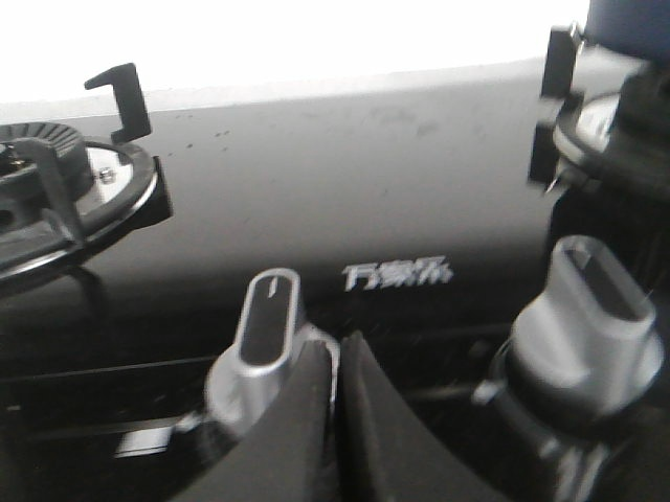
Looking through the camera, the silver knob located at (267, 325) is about 14.7 cm away.
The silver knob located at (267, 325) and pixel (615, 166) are 24.4 cm apart.
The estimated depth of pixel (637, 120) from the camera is 31.4 cm.
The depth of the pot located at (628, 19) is 27.4 cm.
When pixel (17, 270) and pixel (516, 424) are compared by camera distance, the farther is pixel (17, 270).
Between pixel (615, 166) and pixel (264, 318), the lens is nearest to pixel (264, 318).
